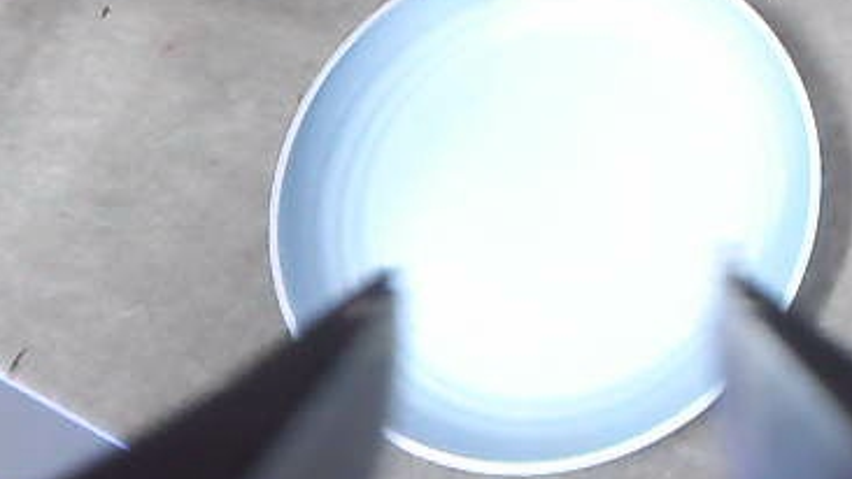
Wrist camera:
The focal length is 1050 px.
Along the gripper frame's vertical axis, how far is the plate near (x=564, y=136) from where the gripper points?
Down: 88 millimeters.

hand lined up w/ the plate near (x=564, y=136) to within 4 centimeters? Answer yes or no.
No.

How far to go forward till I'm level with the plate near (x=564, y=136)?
263 millimeters.

